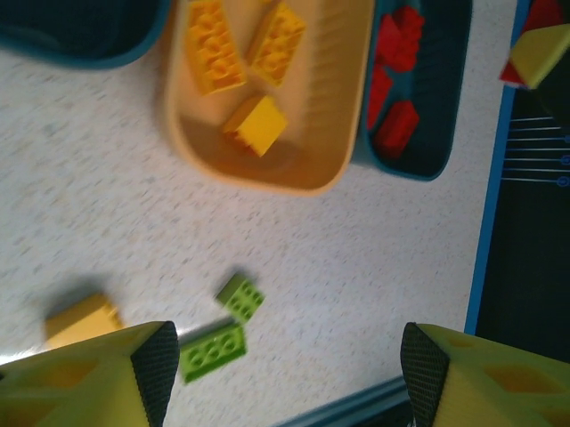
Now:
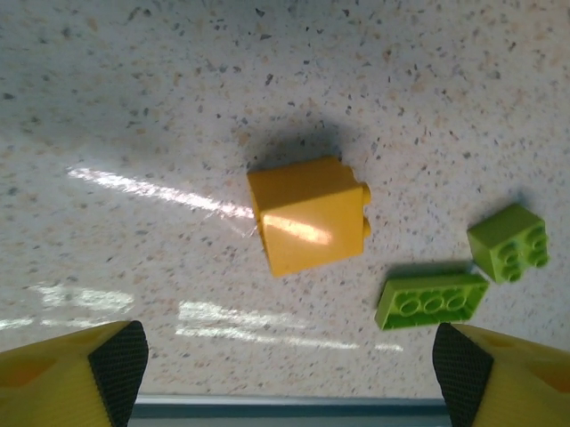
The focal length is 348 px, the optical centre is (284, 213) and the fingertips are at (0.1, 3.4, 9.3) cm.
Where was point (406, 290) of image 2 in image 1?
[192, 348]
